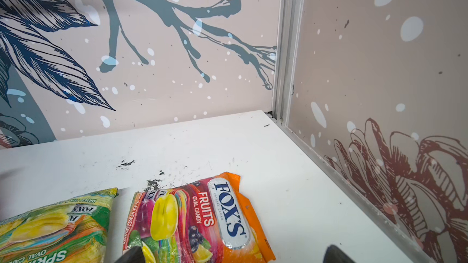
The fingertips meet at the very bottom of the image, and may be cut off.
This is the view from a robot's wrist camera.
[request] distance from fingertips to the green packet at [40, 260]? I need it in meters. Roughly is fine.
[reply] 0.21
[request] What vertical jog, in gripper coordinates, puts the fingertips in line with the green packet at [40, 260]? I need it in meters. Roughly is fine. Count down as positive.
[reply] 0.08
